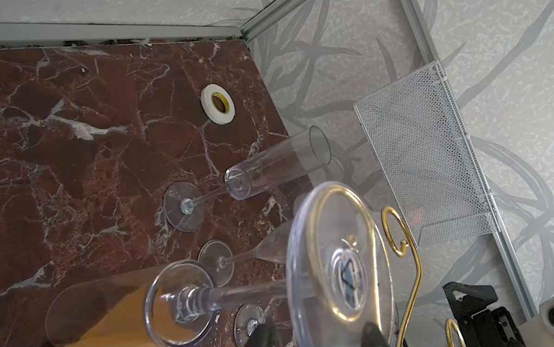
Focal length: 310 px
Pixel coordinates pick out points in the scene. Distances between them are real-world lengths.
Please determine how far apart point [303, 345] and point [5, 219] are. 36.0 centimeters.
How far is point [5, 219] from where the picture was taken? 33.7 centimeters.
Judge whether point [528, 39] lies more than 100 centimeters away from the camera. Nope.
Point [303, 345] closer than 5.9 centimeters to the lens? Nope.
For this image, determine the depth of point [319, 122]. 81.7 centimeters.
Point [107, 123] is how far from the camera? 44.0 centimeters.
